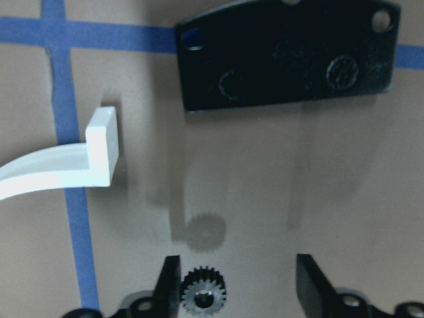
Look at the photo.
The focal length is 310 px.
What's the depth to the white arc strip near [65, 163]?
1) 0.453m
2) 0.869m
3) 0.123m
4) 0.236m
3) 0.123m
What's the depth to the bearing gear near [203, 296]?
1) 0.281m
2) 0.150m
2) 0.150m
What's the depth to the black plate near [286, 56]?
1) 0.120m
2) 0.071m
1) 0.120m
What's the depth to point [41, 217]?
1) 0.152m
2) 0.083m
1) 0.152m
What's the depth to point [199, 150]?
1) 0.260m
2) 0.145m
2) 0.145m
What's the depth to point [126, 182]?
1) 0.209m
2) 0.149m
2) 0.149m
